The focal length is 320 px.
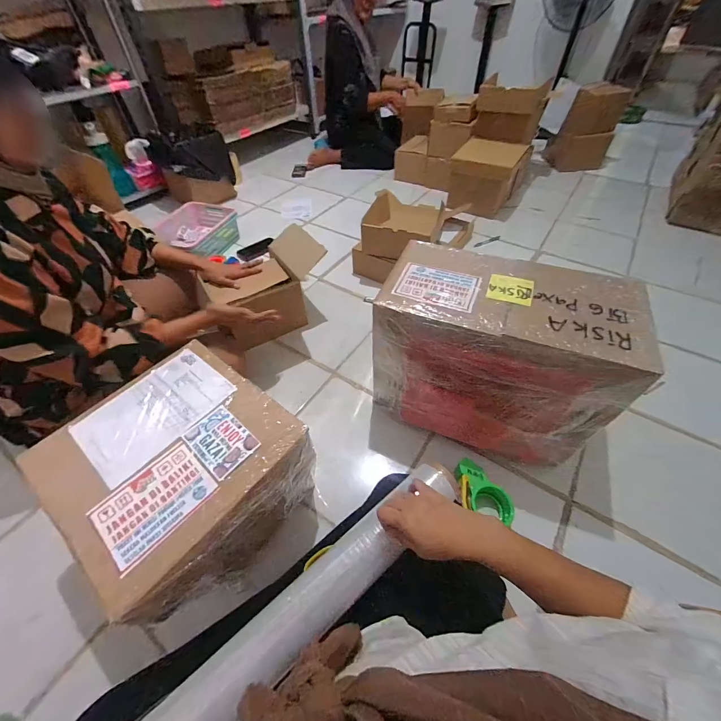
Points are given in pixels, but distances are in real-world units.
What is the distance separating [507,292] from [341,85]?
183.0cm

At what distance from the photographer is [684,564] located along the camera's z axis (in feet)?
2.055

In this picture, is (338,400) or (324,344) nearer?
(338,400)

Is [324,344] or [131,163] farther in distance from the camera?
[131,163]

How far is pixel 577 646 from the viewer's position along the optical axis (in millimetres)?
233

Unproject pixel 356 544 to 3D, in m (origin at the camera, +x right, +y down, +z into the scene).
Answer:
(-0.006, 0.248, 0.434)

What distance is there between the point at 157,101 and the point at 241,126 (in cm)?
42.6

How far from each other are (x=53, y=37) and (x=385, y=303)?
1.749 metres

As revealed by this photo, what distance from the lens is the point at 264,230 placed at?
4.613ft

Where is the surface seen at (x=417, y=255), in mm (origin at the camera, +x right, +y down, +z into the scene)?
(118, -217, 661)

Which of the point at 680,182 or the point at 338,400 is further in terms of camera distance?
the point at 680,182

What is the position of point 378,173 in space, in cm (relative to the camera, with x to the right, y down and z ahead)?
(10.7, -108.6, 186.7)

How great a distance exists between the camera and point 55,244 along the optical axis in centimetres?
62.3

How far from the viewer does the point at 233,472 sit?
447 millimetres

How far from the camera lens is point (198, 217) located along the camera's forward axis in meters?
1.376

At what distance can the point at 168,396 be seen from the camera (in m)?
0.525

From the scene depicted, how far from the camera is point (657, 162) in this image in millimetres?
1769

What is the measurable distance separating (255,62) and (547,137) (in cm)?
167.7

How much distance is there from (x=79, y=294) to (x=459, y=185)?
143.8 cm

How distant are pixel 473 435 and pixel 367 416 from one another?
0.251 meters

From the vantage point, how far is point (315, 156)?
1.887 m

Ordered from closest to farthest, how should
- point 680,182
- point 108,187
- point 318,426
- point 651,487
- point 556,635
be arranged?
point 556,635 < point 318,426 < point 651,487 < point 108,187 < point 680,182

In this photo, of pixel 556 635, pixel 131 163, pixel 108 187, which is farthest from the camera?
pixel 131 163
